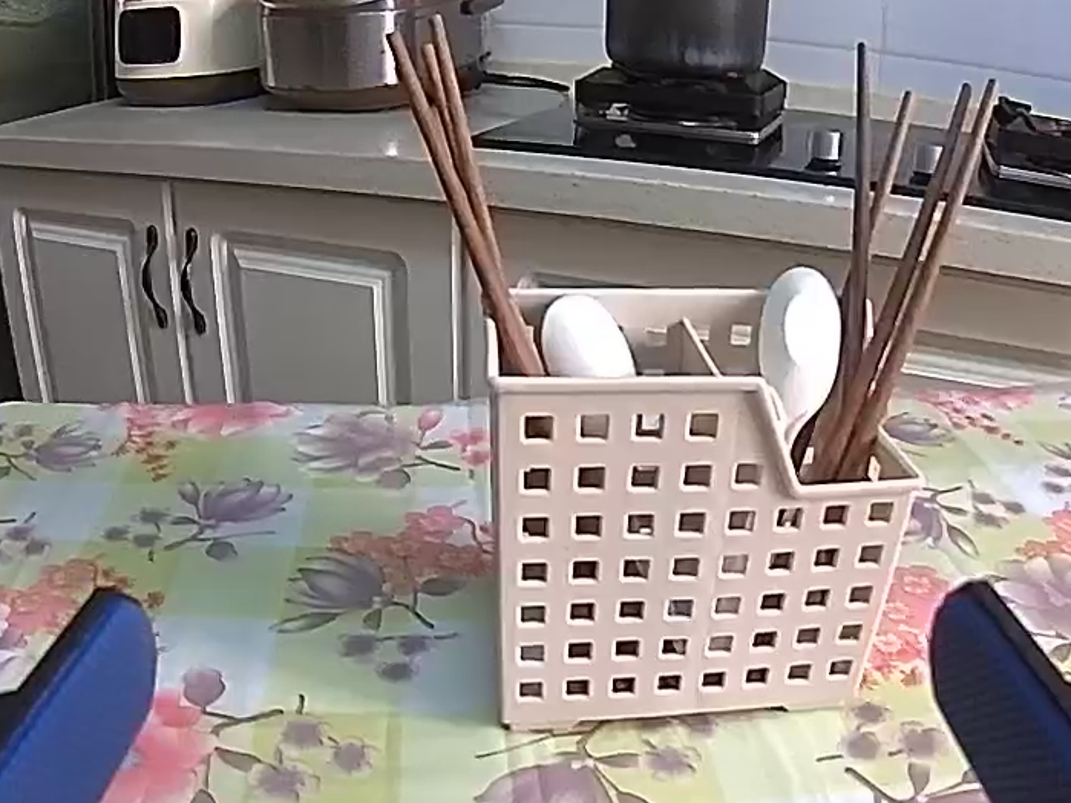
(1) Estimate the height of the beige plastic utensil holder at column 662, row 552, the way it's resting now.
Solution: 14.5 cm
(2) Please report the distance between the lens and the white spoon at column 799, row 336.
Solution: 33.6 cm
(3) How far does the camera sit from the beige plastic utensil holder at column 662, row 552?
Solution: 30.4 cm
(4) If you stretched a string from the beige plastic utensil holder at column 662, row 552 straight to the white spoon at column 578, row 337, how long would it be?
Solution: 8.2 cm
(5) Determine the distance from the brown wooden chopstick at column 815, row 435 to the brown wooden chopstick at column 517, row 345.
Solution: 11.9 cm
